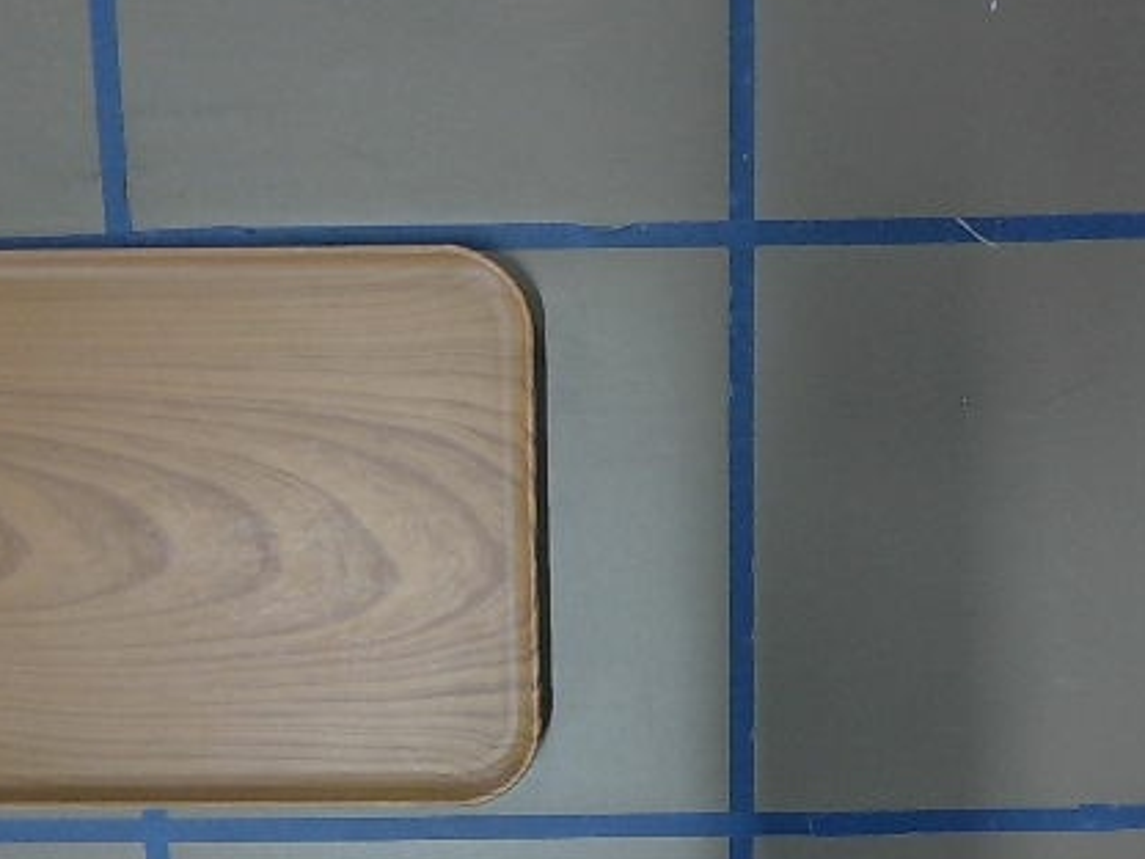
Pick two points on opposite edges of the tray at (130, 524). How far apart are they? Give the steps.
Actual size: about 22.4 cm
Opposite edges: (145, 251), (145, 802)
Apparent size = 802 - 251 = 551 px
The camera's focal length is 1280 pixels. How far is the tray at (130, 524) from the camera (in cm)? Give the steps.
Depth = focal length * actual size / apparent size = 1280 * 22.4 / 551 = 52.0 cm
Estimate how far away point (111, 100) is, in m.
0.492
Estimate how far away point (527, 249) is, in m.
0.498
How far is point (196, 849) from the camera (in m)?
0.530
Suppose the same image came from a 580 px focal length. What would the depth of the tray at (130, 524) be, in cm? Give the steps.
Depth = focal length * actual size / apparent size = 580 * 22.4 / 551 = 23.6 cm
